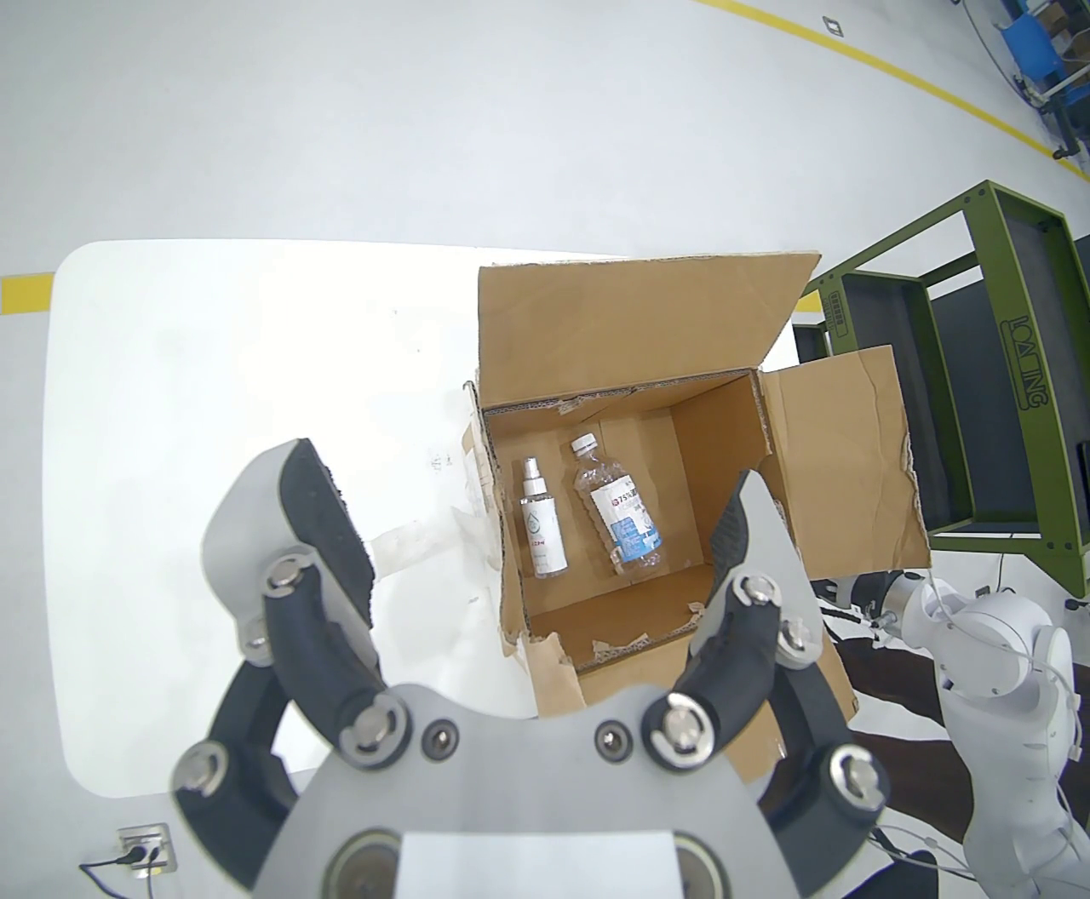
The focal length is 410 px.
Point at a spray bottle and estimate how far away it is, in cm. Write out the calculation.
Position in the image: (541, 529)
Edge pixels: (528, 457), (552, 576)
Size in pixels = √((552 − 528)² + (576 − 457)²) = 121 px
Real size ≈ 14.0 cm
Distance = focal length × real size / size in pixels = 410 × 14.0 / 121 = 47.4 cm
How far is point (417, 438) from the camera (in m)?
0.486
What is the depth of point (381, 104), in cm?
116.4
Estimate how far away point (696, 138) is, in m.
1.498
